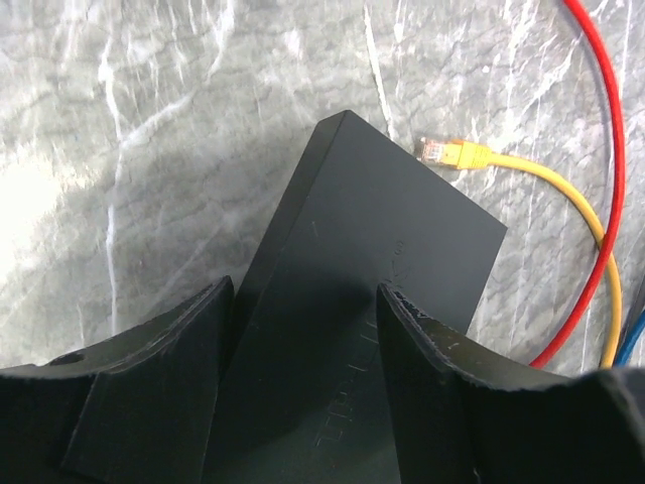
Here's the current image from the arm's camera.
how far is the yellow plug away from the gripper tips
Tell me briefly. My estimate: 0.110 m.
